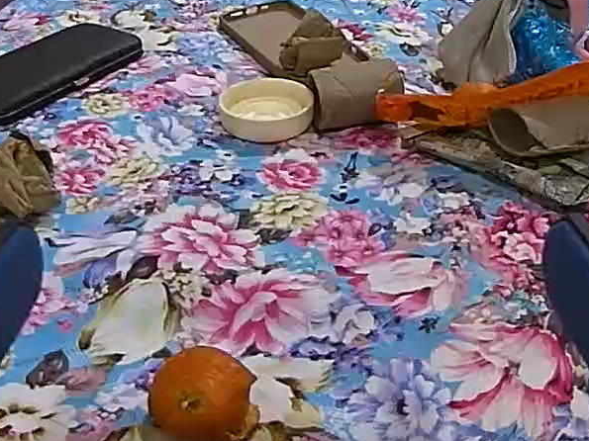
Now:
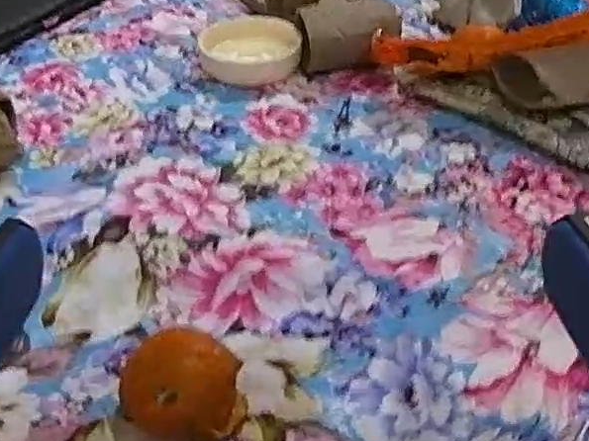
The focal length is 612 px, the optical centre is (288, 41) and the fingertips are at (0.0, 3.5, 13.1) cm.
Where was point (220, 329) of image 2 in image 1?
[237, 352]
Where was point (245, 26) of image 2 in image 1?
[262, 87]
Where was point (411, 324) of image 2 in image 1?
[404, 348]
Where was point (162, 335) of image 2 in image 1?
[186, 354]
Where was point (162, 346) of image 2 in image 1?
[186, 361]
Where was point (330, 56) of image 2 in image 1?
[339, 115]
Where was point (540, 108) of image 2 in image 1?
[531, 156]
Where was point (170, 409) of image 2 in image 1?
[193, 413]
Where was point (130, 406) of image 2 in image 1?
[157, 414]
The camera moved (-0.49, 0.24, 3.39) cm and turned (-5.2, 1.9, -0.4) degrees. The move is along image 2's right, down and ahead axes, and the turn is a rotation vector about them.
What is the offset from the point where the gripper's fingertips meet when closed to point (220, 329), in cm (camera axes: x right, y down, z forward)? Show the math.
In image 1: (237, 352)
Lens distortion: too large to triangulate
Depth by eye ≈ 19.4 cm
Right of the camera ≈ -2.4 cm
Down from the camera ≈ 10.0 cm
Offset = (right, down, depth) - fingertips = (-2.4, 10.0, 19.4) - (0.0, 3.5, 13.1) = (-2.4, 6.5, 6.3) cm
Between the fingers? no
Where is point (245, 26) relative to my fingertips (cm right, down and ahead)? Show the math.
In image 1: (262, 87)
Lens distortion: small
Without the rotation = (262, 87) rotated by (5.2, -1.9, 0.4) degrees = (242, 31)
Shift in y = 31 - 26 = 5 px, too small to triangulate
Depth by eye ≈ 38.1 cm
Right of the camera = (x - centre x) × depth / focal length = (245 - 288) × 38.1 / 612 = -2.7 cm
Down from the camera = (y - centre y) × depth / focal length = (26 - 41) × 38.1 / 612 = -0.9 cm
Offset = (right, down, depth) - fingertips = (-2.7, -0.9, 38.1) - (0.0, 3.5, 13.1) = (-2.7, -4.4, 25.0) cm
Between the fingers? no
